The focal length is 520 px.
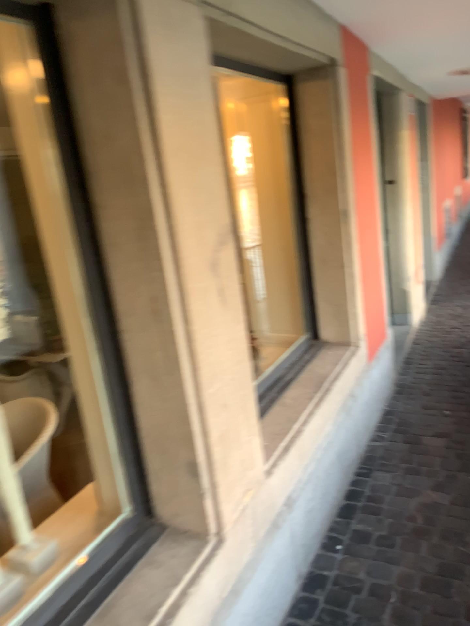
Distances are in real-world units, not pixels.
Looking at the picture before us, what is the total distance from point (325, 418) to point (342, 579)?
2.06 feet

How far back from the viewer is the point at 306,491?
199 cm

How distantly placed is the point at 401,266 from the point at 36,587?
390 cm

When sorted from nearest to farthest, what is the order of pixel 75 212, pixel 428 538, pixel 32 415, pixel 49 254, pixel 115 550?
pixel 75 212
pixel 115 550
pixel 49 254
pixel 428 538
pixel 32 415

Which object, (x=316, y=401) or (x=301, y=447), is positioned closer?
(x=301, y=447)

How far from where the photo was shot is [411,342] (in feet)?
13.7

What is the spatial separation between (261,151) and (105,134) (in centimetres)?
164

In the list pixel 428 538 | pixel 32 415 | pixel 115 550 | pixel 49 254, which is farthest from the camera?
pixel 32 415

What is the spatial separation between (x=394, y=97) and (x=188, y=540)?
3.83m

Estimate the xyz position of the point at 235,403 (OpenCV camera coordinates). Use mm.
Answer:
(-3, 269, 1507)

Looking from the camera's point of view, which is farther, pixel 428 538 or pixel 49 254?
pixel 428 538

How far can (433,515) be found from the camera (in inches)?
83.9

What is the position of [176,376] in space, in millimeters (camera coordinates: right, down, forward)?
(-150, 165, 1301)

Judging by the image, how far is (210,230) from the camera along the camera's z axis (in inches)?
54.2

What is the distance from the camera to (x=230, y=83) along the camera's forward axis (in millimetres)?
2572

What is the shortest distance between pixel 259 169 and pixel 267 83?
1.39 feet

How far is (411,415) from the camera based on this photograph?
297 centimetres

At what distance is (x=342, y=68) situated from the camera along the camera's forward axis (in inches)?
102

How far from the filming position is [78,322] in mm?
1382

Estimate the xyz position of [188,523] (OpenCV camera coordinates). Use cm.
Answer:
(-13, 58, 143)

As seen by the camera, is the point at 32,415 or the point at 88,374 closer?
the point at 88,374

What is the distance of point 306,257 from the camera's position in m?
2.70

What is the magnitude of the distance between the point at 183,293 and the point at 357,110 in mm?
2046
